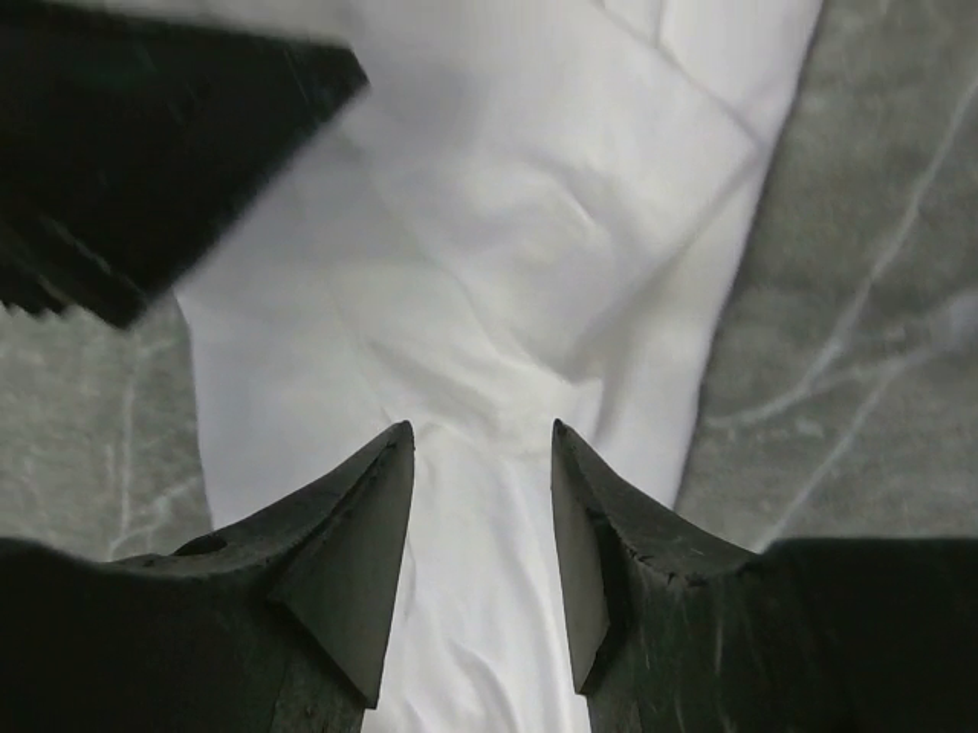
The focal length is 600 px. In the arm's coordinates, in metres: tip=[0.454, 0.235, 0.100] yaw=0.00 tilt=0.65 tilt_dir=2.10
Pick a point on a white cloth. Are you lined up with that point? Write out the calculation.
White cloth: pixel (497, 255)
Where the gripper would land if it went straight down: (567, 348)
Offset right in the picture: about -0.028 m
Offset up in the picture: about 0.032 m
Picture right, in the arm's axes = (cos(yaw), sin(yaw)) = (cos(0.00), sin(0.00)) = (1.000, 0.000)
Picture up, in the arm's axes = (-sin(yaw), cos(yaw)) = (0.000, 1.000)
Move = offset right * picture right + offset up * picture up = -0.028 * (1.000, 0.000) + 0.032 * (0.000, 1.000) = (-0.028, 0.032) m
Target = tip + move = (0.454, 0.235) + (-0.028, 0.032) = (0.426, 0.267) m
Length of the move = sqrt((-0.028)^2 + 0.032^2) = 0.043 m
Lined up (within 0.02 m)? 0.043 >= 0.02, so no
